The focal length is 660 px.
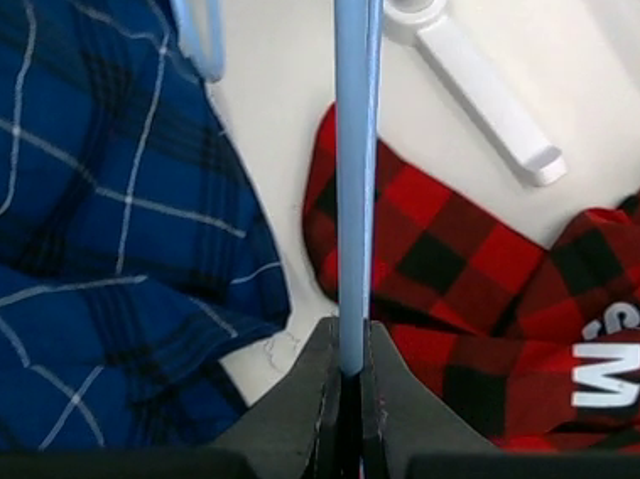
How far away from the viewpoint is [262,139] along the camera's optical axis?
522mm

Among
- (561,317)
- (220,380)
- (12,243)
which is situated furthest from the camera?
(220,380)

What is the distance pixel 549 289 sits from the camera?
426 millimetres

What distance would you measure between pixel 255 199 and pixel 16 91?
216 millimetres

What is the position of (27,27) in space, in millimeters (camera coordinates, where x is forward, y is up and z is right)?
(319, 100, -137)

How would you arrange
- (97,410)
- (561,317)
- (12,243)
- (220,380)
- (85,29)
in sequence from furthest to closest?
1. (220,380)
2. (561,317)
3. (85,29)
4. (12,243)
5. (97,410)

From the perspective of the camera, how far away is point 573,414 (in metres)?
0.350

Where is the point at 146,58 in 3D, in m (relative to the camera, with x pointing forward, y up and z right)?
(0.425, 0.115, -0.109)

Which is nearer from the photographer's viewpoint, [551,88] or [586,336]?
[586,336]

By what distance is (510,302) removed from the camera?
0.442 m

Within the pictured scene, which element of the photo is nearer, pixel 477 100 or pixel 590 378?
pixel 590 378

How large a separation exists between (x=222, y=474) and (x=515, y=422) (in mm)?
354

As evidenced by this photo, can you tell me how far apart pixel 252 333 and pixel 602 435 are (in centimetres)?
20.7

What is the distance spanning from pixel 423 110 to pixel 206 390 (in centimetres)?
26.5

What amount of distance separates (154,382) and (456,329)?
181 millimetres

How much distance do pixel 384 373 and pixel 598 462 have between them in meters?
0.073

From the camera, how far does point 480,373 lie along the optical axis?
1.204 feet

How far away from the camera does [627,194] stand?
47.3cm

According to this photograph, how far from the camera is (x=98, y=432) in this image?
0.963ft

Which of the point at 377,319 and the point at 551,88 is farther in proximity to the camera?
the point at 551,88

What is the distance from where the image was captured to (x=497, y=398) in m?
0.359

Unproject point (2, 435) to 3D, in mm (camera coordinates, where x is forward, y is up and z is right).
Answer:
(243, -71, -114)

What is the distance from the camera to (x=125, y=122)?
0.417 m
